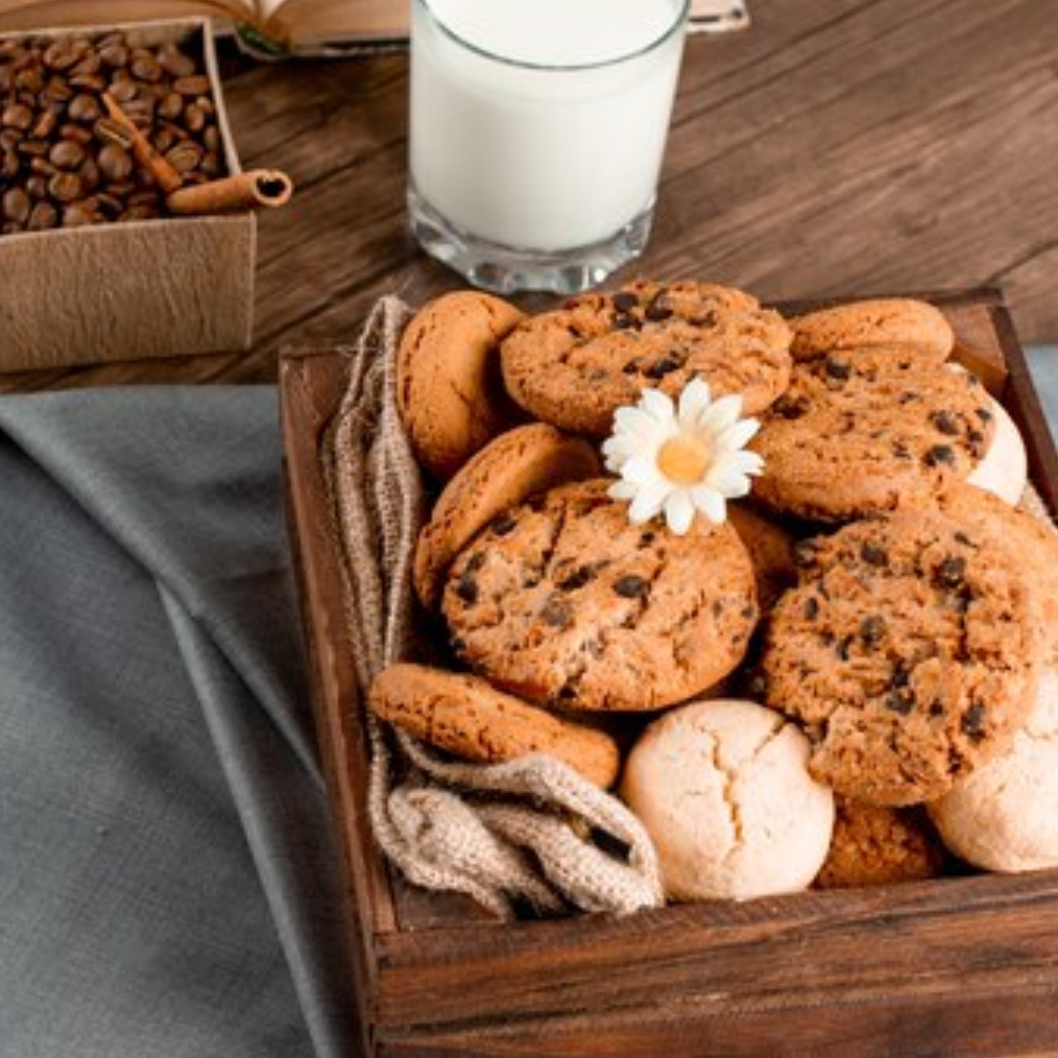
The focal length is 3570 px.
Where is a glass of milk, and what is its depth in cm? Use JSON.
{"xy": [543, 89], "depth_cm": 91.3}
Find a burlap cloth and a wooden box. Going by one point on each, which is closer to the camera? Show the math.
Burlap cloth: at (417, 787), depth: about 77.5 cm
Wooden box: at (101, 261), depth: about 92.9 cm
Comparison: 77.5 < 92.9
Closer: burlap cloth
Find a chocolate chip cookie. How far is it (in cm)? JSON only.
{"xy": [599, 605], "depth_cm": 77.3}
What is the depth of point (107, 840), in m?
0.861
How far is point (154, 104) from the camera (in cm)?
94.9
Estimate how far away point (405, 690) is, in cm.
77.7
